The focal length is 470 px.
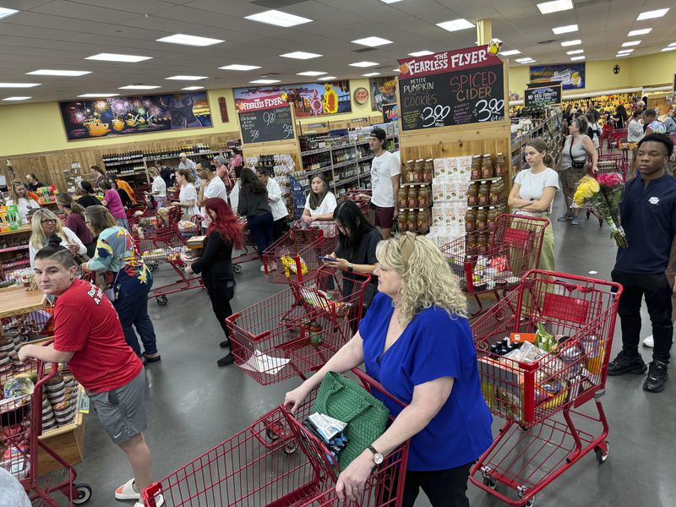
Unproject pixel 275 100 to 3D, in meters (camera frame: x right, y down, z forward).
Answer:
(-1.21, -2.95, 9.00)

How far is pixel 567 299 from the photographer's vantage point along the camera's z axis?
3010 millimetres

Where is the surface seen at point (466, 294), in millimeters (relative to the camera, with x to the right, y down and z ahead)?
(1509, 480, 5477)

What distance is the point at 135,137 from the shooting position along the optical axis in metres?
17.7

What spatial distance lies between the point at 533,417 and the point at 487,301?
10.8 feet

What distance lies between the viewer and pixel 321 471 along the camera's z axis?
220cm

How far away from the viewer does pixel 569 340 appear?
253cm

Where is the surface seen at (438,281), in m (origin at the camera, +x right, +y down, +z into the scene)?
(0.39, 0.11, 1.83)

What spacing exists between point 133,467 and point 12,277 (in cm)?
368

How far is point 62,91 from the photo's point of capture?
1366cm

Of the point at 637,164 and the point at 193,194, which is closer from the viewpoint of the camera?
the point at 637,164

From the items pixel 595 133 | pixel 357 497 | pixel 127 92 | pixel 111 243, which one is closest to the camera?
pixel 357 497

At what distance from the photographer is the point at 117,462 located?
3.55 metres

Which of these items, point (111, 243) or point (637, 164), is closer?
point (637, 164)

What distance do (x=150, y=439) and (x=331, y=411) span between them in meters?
2.61

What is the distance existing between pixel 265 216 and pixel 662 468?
573cm

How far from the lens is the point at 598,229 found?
26.0 feet

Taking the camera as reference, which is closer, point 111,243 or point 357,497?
point 357,497

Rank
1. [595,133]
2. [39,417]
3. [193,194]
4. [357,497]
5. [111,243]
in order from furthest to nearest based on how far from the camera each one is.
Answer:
1. [595,133]
2. [193,194]
3. [111,243]
4. [39,417]
5. [357,497]

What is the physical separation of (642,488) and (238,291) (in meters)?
5.43

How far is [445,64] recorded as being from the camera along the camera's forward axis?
587cm

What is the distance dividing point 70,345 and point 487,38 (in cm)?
1104

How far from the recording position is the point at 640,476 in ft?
9.12
